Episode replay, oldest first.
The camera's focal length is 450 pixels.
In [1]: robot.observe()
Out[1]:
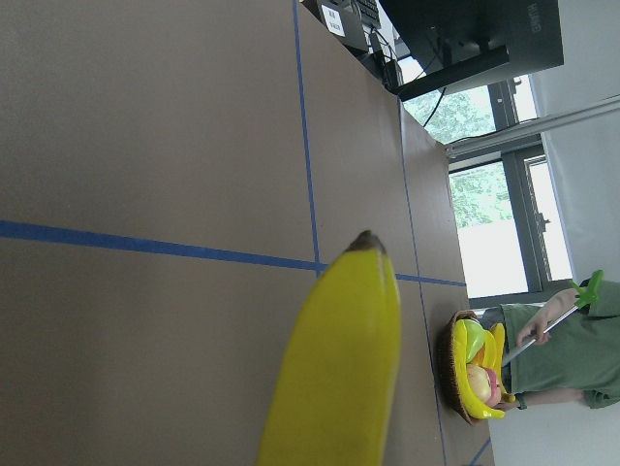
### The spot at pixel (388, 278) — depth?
14.2 cm

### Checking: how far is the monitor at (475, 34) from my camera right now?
103.4 cm

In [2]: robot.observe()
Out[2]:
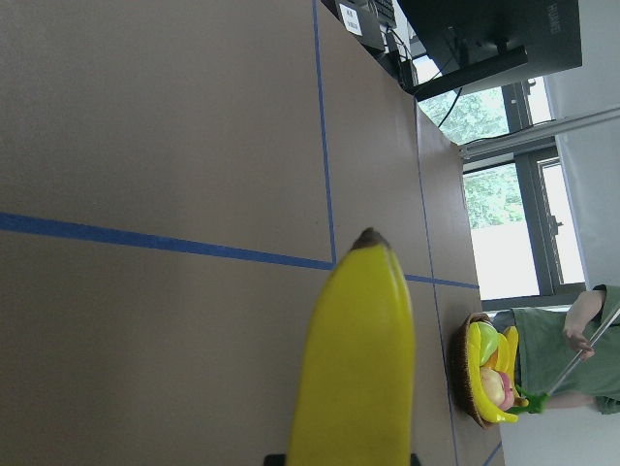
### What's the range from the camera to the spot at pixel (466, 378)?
86.0 cm

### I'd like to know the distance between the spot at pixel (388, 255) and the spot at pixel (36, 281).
22.3 cm

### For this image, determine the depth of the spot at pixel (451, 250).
105.3 cm

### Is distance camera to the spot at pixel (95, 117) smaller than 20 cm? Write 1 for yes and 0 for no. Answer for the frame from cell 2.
0

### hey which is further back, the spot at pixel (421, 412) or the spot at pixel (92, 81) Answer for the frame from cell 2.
the spot at pixel (421, 412)

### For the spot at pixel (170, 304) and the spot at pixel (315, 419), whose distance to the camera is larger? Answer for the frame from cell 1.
the spot at pixel (170, 304)

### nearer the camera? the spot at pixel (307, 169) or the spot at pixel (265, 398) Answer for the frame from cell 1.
the spot at pixel (265, 398)

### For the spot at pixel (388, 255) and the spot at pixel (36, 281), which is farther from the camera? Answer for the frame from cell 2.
the spot at pixel (36, 281)

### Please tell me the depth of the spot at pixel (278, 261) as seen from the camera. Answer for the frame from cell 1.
50.2 cm

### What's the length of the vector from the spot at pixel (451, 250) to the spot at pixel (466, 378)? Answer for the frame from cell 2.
30.7 cm

